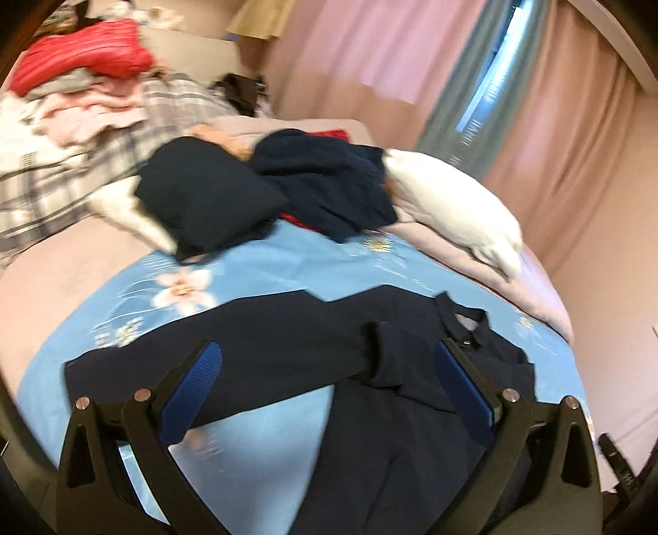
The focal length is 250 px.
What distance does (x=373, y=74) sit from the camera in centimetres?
105.7

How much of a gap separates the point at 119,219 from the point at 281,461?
0.516 m

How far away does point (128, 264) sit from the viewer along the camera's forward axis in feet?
1.128

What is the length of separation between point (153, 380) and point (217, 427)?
0.312ft

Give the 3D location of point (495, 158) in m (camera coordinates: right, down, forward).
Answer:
(0.929, -0.619, 1.088)

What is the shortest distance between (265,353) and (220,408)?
0.098 meters

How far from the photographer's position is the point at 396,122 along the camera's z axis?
1175 millimetres

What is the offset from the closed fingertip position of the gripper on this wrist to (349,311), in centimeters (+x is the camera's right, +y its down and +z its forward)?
(3.6, 4.0, 31.0)

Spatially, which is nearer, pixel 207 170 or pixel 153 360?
pixel 153 360

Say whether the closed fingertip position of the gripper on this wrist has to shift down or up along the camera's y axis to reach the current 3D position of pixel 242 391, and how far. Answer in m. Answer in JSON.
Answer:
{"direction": "down", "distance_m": 0.114}

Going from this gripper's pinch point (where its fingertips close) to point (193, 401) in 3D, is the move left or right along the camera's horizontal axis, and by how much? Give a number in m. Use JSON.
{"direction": "left", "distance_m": 0.053}

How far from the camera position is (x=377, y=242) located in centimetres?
67.6

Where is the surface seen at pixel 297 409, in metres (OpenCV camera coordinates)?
(-0.041, 0.180, 0.287)

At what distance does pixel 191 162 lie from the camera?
40.8cm

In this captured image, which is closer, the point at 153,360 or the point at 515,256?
the point at 153,360

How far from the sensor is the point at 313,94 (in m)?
1.169

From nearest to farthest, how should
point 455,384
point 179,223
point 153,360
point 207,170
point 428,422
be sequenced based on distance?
point 455,384 → point 153,360 → point 428,422 → point 179,223 → point 207,170

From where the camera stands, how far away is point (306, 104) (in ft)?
3.964

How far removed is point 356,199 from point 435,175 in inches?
12.20

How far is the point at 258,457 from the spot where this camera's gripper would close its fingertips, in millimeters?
217

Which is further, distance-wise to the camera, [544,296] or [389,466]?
[544,296]

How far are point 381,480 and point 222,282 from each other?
0.384 m

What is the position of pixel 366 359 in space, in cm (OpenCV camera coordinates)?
(5.6, 13.3, 35.6)

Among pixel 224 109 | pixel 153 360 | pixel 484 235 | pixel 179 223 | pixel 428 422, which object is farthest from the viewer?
pixel 224 109

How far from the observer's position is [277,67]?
109.1cm

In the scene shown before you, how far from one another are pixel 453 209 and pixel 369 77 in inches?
37.95

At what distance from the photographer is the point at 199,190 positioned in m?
0.379
